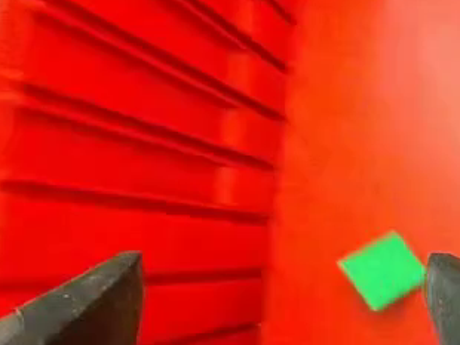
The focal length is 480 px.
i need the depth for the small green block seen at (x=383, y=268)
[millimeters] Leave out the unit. 260
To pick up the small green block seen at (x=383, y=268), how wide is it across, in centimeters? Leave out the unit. 3.5
